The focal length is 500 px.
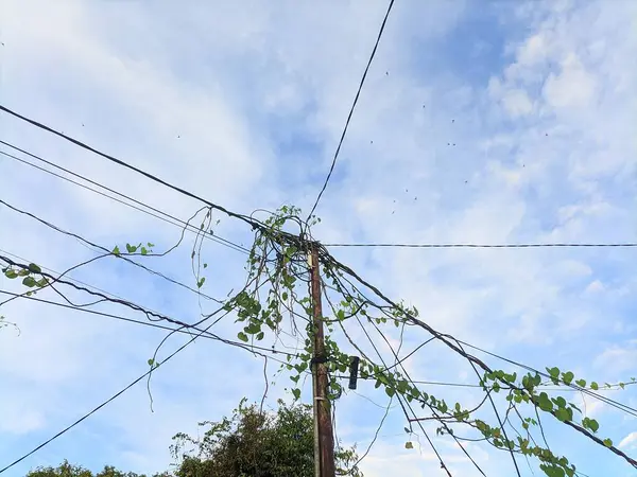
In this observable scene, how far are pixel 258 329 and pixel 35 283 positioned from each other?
5.08ft

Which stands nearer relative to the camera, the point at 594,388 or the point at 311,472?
the point at 594,388

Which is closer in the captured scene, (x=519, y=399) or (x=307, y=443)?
(x=519, y=399)

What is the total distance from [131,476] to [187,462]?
3264mm

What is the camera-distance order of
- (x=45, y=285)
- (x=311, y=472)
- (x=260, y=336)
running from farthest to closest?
(x=311, y=472) → (x=260, y=336) → (x=45, y=285)

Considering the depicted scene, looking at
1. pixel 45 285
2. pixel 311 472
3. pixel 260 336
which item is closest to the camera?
pixel 45 285

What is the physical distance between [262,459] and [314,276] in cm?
792

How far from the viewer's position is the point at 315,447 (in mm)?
3898

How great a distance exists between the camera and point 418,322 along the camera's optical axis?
14.4 ft

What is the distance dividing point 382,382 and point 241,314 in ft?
4.15

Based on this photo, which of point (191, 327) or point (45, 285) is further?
point (191, 327)

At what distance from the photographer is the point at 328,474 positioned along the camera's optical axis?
12.4 ft

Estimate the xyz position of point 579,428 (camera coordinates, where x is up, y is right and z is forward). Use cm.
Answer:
(-132, 181, 348)

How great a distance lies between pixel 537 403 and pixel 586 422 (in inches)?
12.5

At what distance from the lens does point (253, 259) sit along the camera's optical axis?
14.6 feet

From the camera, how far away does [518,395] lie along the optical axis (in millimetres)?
3660

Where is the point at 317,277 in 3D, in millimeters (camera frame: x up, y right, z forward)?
(-360, -5, 4664)

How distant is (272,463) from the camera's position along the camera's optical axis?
11.0m

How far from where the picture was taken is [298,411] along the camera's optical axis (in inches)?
471

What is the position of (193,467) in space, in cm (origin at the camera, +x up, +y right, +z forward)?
(-527, -286, 1152)

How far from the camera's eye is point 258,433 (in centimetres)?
1126

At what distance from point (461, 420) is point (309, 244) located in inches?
79.1

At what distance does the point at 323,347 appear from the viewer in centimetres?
426
